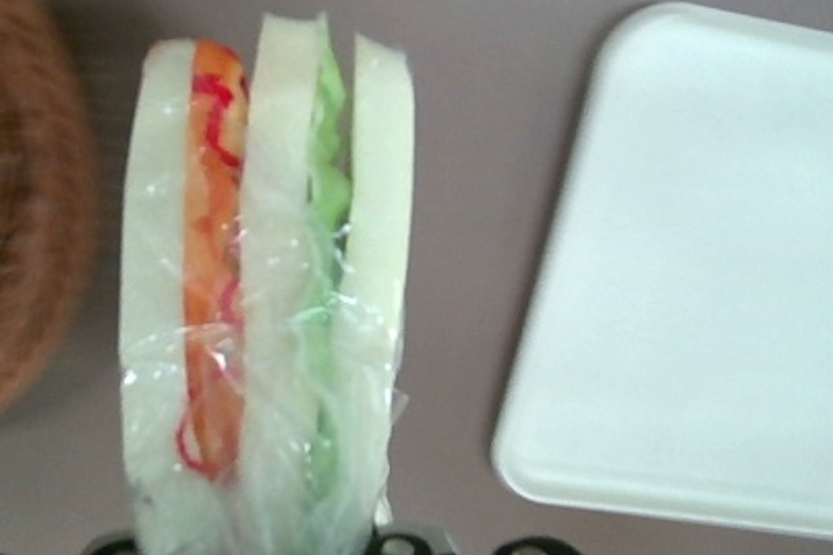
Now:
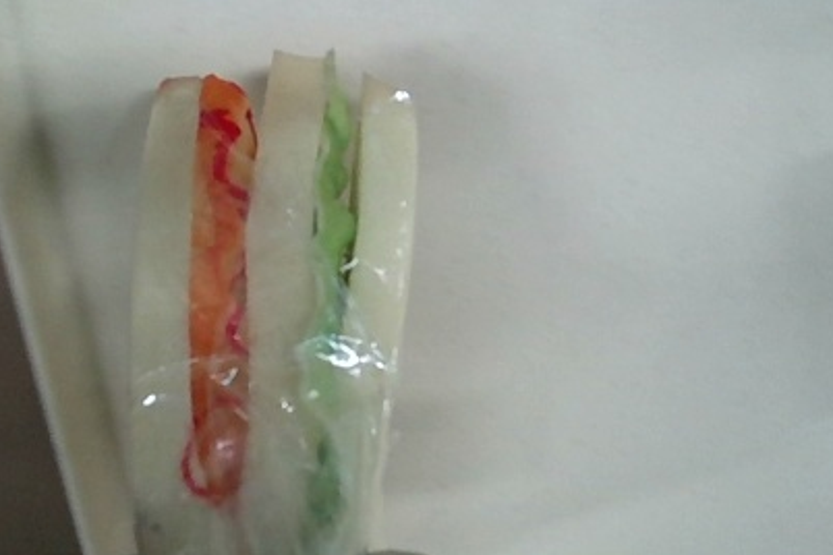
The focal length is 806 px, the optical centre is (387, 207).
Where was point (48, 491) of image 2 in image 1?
[515, 319]
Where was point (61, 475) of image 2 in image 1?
[526, 312]
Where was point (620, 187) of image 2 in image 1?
out of view
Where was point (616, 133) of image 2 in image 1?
out of view
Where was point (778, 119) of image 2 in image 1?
out of view
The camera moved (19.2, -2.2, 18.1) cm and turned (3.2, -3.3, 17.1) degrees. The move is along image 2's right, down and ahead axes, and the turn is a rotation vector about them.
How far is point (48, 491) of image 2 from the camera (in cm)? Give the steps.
Same point in image 1: (515, 319)
Lens distortion: small
Corrected for the turn = (515, 319) rotated by (-3.2, 3.3, -17.1) degrees = (598, 316)
Disparity in x = 598 - 48 = 550 px
Pixels from centre = 598 - 387 = 211 px
Depth = (focal length · move right - pixels from centre · move ahead) / disparity = (806 · 19.2 - 211 · 18.1) / 550 = (15475.2 - 3819.1) / 550 = 11656.1 / 550 = 21.2 cm
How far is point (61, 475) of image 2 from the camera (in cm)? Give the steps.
Same point in image 1: (526, 312)
Lens distortion: small
Corrected for the turn = (526, 312) rotated by (-3.2, 3.3, -17.1) degrees = (607, 306)
Disparity in x = 607 - 61 = 546 px
Pixels from centre = 607 - 387 = 220 px
Depth = (focal length · move right - pixels from centre · move ahead) / disparity = (806 · 19.2 - 220 · 18.1) / 546 = (15475.2 - 3982) / 546 = 11493.2 / 546 = 21.0 cm
